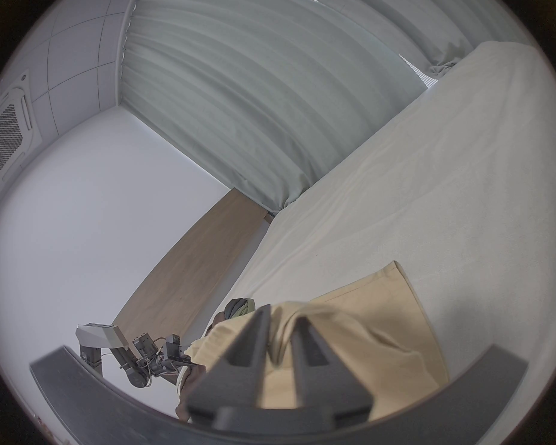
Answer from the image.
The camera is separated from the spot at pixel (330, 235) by 42.0 centimetres.
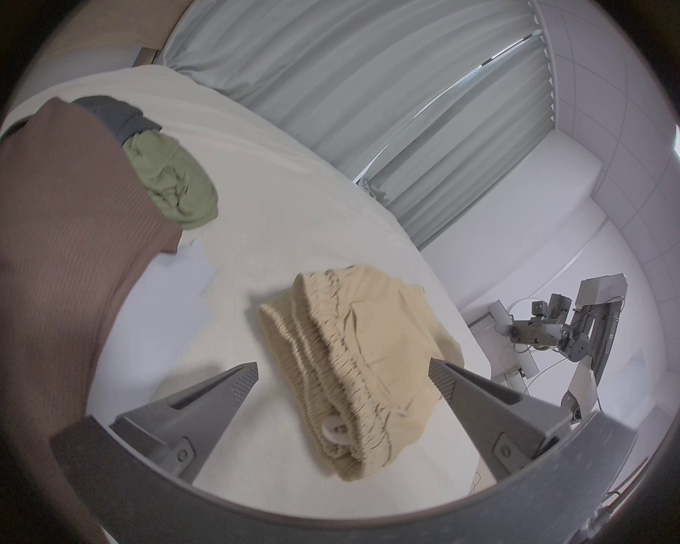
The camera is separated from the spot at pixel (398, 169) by 126.4 centimetres.
